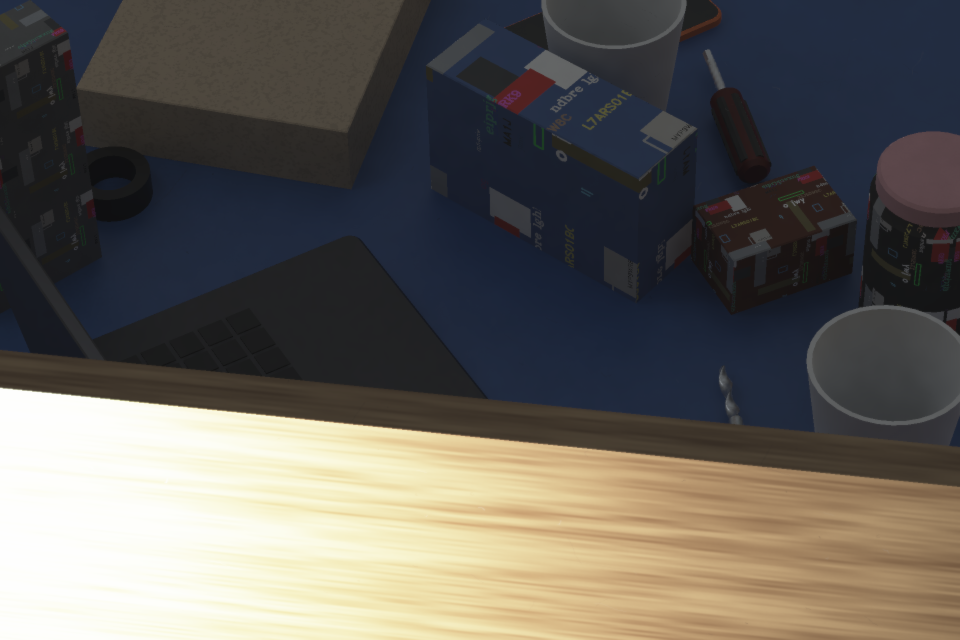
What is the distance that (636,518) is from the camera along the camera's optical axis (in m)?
1.181

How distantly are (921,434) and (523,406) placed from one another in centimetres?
55.8

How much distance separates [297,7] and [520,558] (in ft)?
2.825

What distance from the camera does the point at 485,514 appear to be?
1193mm

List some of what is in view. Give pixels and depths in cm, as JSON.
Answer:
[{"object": "screwdriver", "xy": [737, 129], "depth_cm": 195.7}]

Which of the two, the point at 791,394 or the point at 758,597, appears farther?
the point at 791,394

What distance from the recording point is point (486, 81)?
6.127 feet

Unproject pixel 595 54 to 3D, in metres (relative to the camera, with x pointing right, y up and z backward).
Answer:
(0.071, 0.162, -1.882)

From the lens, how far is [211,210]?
1945 mm

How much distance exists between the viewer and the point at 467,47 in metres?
1.890

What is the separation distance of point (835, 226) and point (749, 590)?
0.684 meters

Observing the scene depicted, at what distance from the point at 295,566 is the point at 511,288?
67.4 cm

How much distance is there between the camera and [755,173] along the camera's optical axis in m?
1.941

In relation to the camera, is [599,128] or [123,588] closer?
[123,588]

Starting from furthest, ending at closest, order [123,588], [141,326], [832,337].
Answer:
1. [141,326]
2. [832,337]
3. [123,588]

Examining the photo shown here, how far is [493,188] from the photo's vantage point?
1.908 meters

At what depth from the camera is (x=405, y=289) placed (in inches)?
74.50

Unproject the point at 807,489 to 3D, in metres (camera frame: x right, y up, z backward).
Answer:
(0.123, -0.064, -1.154)
